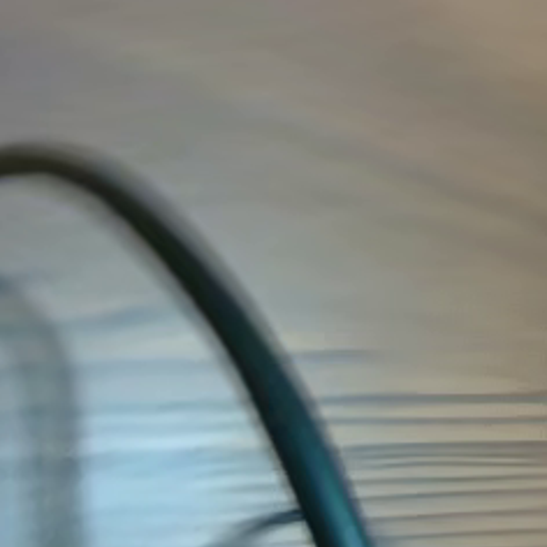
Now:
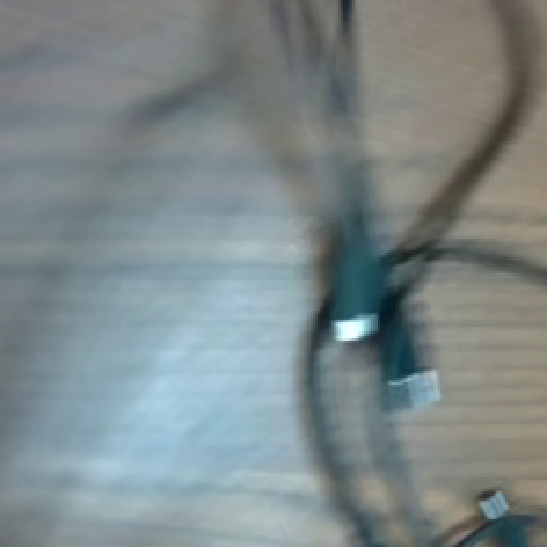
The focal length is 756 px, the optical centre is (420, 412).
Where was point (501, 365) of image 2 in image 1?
[437, 531]
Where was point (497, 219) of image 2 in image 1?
[431, 397]
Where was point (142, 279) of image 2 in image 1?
[102, 468]
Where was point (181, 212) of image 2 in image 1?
[141, 405]
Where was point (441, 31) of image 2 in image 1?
[380, 236]
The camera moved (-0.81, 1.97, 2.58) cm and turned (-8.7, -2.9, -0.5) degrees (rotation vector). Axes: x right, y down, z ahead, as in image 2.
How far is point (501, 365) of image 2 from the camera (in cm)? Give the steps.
Same point in image 1: (437, 531)
Lens distortion: small
With the camera's turn undone = (437, 531) rotated by (8.7, 2.9, 0.5) degrees = (474, 416)
Disparity in y = 416 - 365 = 51 px
Pixels from centre = 416 - 412 = 4 px
Depth = (focal length × move down - pixels from centre × move ahead) / disparity = (756 × 1.97 - 4 × 2.58) / 51 = (1489.32 - 10.32) / 51 = 1479 / 51 = 29.0 cm
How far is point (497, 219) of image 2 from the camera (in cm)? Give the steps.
Same point in image 1: (431, 397)
Lens distortion: small
With the camera's turn undone = (431, 397) rotated by (8.7, 2.9, 0.5) degrees = (470, 281)
Disparity in y = 281 - 219 = 62 px
Pixels from centre = 281 - 412 = -131 px
Depth = (focal length × move down - pixels from centre × move ahead) / disparity = (756 × 1.97 - (-131) × 2.58) / 62 = (1489.32 - (-337.98)) / 62 = 1827.3 / 62 = 29.5 cm
